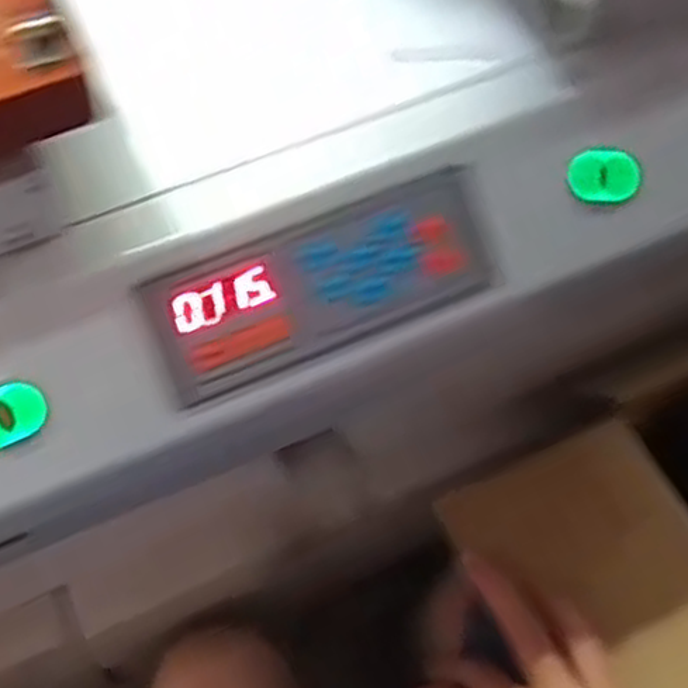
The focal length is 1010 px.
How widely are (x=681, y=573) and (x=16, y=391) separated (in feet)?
1.173

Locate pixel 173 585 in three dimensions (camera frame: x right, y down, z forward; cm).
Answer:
(-10.6, 14.8, 62.0)

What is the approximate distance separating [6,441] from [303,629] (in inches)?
27.76

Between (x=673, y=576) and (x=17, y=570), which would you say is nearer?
(x=673, y=576)

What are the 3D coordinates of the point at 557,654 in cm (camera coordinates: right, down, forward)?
(9.7, 14.3, 49.3)

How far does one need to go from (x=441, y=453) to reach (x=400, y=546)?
7.0 cm

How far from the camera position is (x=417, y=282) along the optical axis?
1.109 ft

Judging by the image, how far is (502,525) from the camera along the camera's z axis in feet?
1.737

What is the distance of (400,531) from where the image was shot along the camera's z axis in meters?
0.654

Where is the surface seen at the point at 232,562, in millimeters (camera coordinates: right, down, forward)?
(-71, 135, 634)

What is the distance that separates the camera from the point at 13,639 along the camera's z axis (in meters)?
0.583

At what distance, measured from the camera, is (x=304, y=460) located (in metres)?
0.633

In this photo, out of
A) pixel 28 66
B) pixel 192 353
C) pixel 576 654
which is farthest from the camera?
pixel 576 654

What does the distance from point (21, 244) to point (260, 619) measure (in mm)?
412

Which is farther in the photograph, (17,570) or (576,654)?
(17,570)

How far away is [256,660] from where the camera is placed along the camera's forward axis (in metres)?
0.608

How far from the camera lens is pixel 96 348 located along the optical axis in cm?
31.2

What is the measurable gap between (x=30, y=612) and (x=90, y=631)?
0.125 ft

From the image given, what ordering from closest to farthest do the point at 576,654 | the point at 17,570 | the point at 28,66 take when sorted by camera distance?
the point at 28,66 < the point at 576,654 < the point at 17,570

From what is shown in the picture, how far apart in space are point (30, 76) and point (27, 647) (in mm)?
425

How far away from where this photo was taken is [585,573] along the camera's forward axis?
1.712 feet

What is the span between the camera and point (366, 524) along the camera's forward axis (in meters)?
0.649

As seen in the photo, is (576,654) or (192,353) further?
(576,654)
